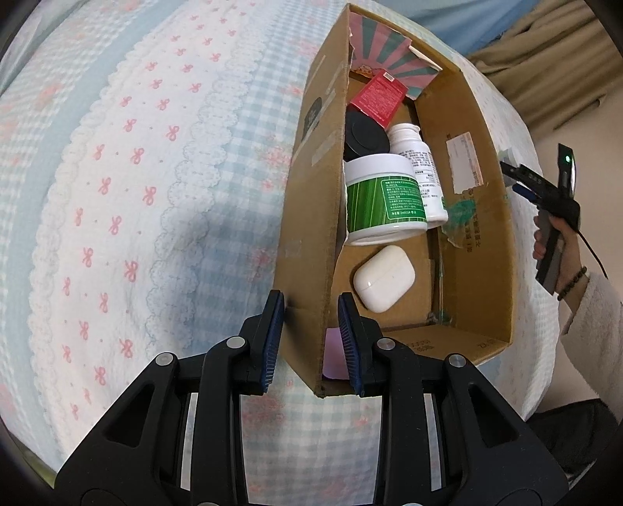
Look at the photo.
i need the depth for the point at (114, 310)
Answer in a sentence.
The range from the camera to the point at (114, 310) is 13.5 cm.
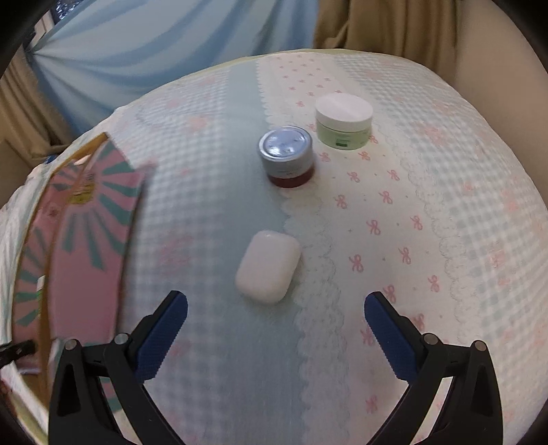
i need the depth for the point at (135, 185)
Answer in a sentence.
The range from the camera to the point at (135, 185) is 23.0 cm.
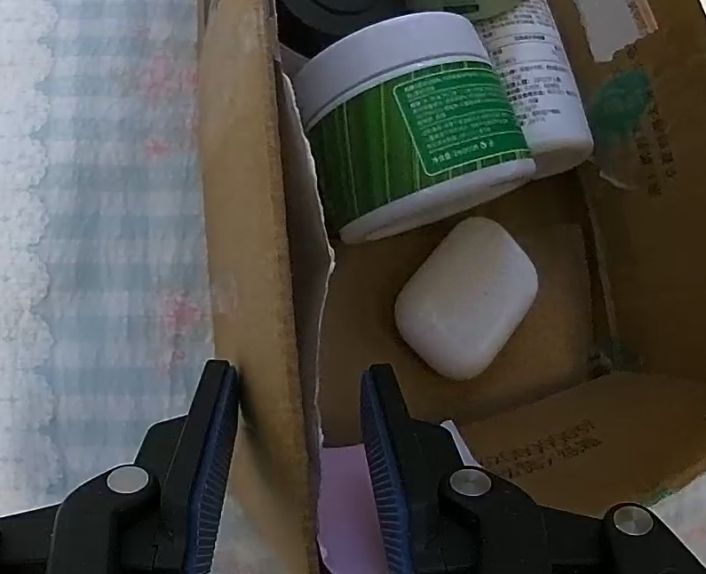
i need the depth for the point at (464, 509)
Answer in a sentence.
The range from the camera to the point at (464, 509) is 7.6 cm.
